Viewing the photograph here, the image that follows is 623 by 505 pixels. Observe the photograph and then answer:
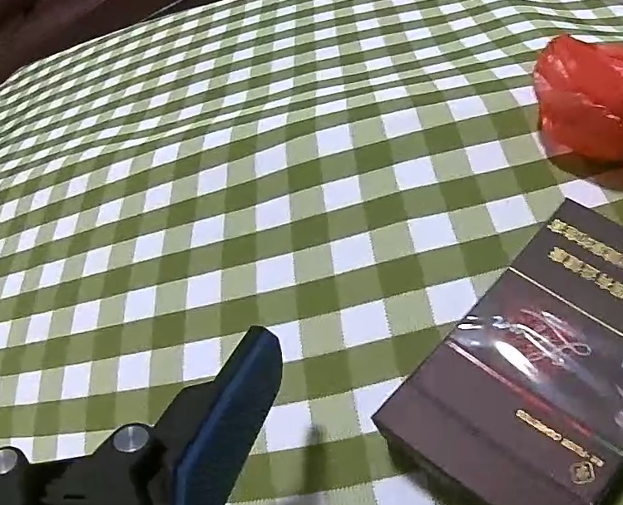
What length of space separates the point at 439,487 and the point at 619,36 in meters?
0.257

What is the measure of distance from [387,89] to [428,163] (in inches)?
2.34

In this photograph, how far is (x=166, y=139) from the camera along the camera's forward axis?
254 mm

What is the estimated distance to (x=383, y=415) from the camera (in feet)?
0.380

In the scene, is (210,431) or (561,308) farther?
(561,308)

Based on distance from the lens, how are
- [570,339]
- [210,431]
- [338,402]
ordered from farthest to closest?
[338,402]
[570,339]
[210,431]

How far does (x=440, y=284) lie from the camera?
15.9cm

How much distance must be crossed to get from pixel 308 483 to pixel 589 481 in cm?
7.4

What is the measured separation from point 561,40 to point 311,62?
0.526ft

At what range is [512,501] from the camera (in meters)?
0.094

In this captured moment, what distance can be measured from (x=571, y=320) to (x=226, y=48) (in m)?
0.301

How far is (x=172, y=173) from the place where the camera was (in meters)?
0.234

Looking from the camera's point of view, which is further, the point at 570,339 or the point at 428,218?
the point at 428,218

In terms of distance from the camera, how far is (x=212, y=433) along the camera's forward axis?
0.282ft

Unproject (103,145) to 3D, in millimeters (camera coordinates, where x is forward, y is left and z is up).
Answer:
(277, 125, 57)

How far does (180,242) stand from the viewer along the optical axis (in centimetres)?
20.4

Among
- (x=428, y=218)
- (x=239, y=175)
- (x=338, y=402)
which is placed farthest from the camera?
(x=239, y=175)

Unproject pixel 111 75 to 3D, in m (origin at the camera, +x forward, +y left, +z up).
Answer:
(0.366, 0.165, 0.130)

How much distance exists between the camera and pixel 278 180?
0.208 m

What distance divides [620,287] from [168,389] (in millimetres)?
142

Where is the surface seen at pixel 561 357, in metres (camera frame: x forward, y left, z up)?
(0.110, -0.058, -0.026)

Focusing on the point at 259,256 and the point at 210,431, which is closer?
the point at 210,431

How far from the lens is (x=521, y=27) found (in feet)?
0.835
